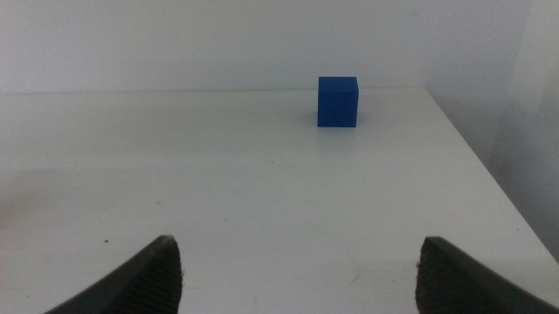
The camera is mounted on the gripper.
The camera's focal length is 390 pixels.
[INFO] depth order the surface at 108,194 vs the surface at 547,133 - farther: The surface at 547,133.
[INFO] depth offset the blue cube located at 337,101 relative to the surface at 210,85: -15.1cm.
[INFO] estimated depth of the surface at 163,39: 61.1cm.
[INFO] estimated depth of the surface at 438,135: 48.7cm.
